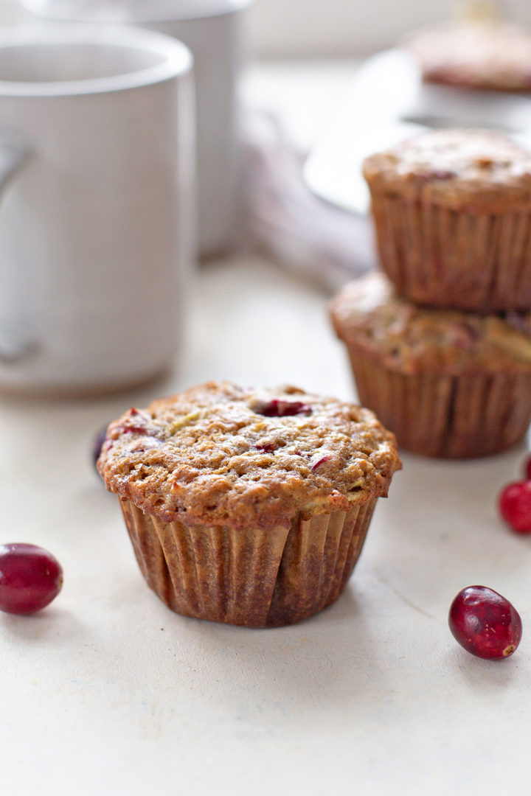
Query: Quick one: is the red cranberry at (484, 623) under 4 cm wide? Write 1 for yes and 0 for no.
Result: 1
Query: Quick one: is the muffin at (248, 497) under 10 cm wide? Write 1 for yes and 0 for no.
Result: 1
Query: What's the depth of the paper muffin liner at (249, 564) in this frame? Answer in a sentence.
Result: The paper muffin liner at (249, 564) lies at roughly 34.0 cm from the camera.
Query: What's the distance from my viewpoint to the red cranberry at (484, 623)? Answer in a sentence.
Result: Relative to the camera, the red cranberry at (484, 623) sits at a depth of 33.9 cm.
